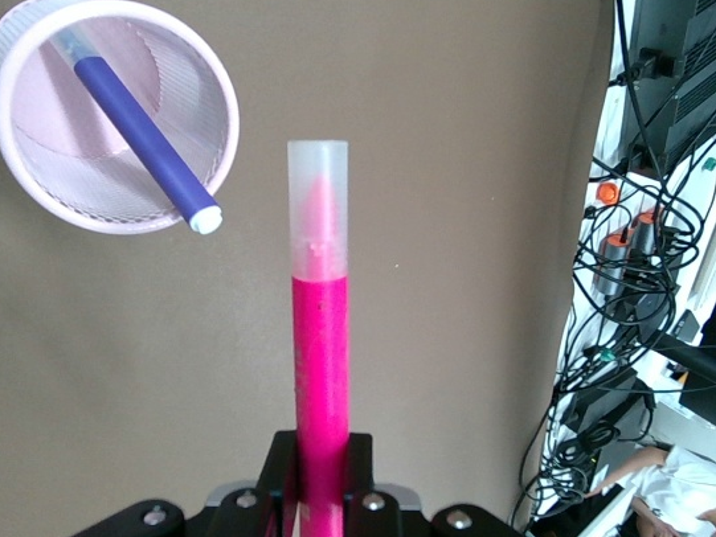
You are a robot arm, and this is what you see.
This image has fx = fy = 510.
> distance from camera to the surface at 126,46?
~275 mm
> distance from camera to the magenta pen located at 319,382?
~136 mm
> distance from camera to the surface at 291,158?
~126 mm
> distance from camera to the holder located at 45,183?
~207 mm
> distance from camera to the surface at 225,373?
~418 mm
> distance from camera to the surface at 0,245?
~281 mm
